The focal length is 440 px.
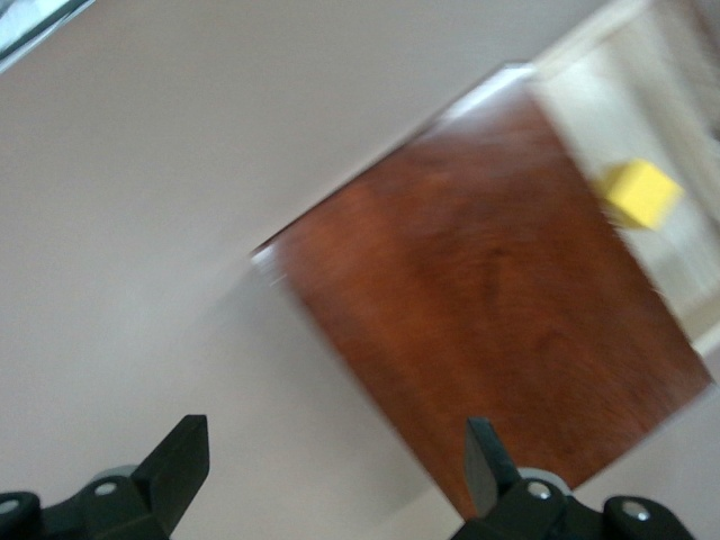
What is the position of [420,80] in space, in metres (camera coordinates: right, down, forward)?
(0.071, -0.242, 0.541)

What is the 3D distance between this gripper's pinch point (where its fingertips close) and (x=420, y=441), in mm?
239

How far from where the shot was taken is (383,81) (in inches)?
21.19

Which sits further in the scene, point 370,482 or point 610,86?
point 370,482

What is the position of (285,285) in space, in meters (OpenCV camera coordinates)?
(-0.064, 0.008, 0.356)

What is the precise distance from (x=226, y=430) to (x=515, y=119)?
520 millimetres

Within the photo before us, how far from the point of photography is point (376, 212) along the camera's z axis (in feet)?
1.15

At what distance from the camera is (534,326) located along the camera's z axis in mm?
370

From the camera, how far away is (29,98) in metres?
0.52

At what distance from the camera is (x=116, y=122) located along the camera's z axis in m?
0.53

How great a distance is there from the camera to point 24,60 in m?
0.51

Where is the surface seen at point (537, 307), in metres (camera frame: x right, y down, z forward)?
(0.147, 0.028, 0.368)

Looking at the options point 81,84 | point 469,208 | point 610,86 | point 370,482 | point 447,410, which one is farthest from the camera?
point 370,482

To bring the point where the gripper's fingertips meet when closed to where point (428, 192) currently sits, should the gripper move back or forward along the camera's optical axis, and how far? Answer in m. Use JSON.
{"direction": "forward", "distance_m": 0.185}

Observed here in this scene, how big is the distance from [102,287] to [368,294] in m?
0.39

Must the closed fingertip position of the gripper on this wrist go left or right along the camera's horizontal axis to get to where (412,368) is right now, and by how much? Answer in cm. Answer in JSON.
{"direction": "right", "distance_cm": 5.2}

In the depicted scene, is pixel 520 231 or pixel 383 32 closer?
pixel 520 231

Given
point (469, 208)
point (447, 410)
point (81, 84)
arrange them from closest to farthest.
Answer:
point (469, 208) → point (447, 410) → point (81, 84)

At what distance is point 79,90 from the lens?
52.1cm

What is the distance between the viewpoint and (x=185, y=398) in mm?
585

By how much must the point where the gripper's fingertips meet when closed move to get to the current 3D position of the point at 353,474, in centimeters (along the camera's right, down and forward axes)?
(-0.3, 22.0, 45.1)

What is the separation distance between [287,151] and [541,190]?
0.32 metres

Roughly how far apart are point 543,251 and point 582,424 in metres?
0.16

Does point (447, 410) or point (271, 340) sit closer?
point (447, 410)

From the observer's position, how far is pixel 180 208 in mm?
548

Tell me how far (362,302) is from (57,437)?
0.51 meters

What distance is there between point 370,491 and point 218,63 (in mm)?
603
